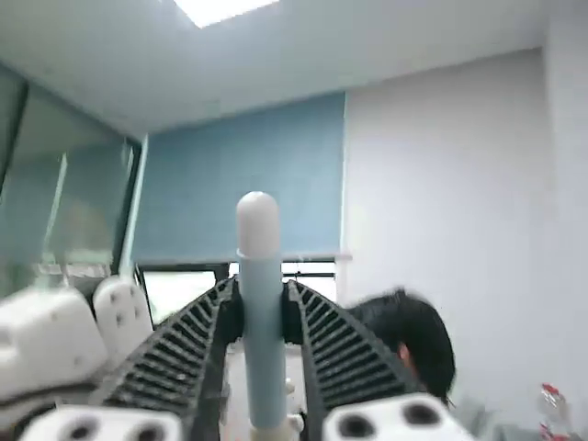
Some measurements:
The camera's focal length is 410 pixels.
[request] distance camera the spot at pixel column 124, row 26
[reply] about 7.4 feet
[request] Of the spot at pixel column 497, row 207 and the spot at pixel column 356, row 107, which one is farther from the camera?
[reply] the spot at pixel column 356, row 107
[request] Can you measure the spot at pixel column 497, row 207 to the spot at pixel column 450, row 143?
[reply] about 1.4 feet
[request] What's the straight distance from the spot at pixel column 503, row 149 over to the spot at pixel column 124, row 26?
[reply] about 6.8 feet
[request] Which sits further from the lens, the spot at pixel column 546, row 229 or the spot at pixel column 450, row 143?
[reply] the spot at pixel column 450, row 143
